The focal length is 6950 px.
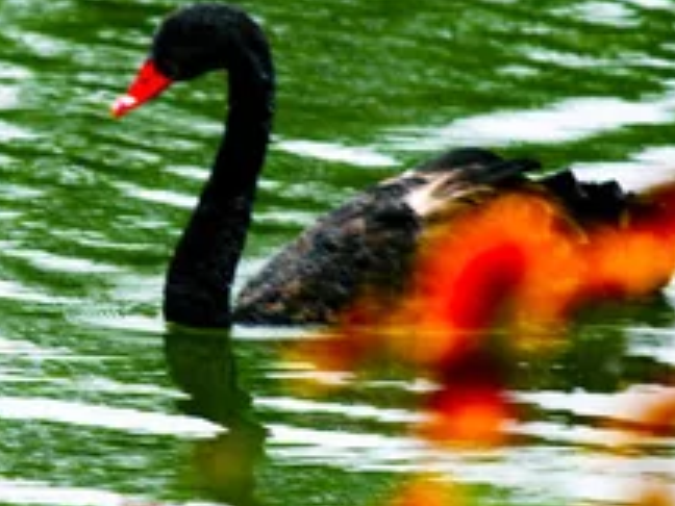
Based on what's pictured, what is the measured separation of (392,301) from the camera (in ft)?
65.2

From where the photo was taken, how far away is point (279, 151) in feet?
80.1

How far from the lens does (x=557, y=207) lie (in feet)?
66.1

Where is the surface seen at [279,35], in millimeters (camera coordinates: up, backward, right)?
(842, -26970, -224)

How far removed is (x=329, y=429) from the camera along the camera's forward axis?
17864 millimetres

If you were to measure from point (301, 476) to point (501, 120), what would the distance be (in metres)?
8.06

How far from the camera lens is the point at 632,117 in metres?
24.8

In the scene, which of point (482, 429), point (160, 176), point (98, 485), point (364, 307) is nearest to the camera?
point (482, 429)

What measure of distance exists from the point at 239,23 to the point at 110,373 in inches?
89.5

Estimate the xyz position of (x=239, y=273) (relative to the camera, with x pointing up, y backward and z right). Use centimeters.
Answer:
(-6, -2205, -31)

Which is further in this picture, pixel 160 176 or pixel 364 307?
pixel 160 176

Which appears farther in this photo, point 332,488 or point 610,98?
point 610,98

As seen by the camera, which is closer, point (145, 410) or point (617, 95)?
point (145, 410)

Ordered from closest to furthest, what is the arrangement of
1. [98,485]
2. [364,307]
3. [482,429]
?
1. [482,429]
2. [98,485]
3. [364,307]

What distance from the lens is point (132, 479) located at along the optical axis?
1665 cm

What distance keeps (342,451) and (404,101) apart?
26.3ft

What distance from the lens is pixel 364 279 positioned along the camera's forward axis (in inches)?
782

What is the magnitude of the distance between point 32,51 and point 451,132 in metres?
2.48

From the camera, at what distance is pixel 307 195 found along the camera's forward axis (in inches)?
924

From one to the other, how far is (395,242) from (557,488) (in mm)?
3650

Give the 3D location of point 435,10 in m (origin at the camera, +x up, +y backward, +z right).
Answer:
(0.96, -27.72, 0.39)

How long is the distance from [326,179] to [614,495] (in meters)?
7.62

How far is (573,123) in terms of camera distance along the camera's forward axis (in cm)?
2468
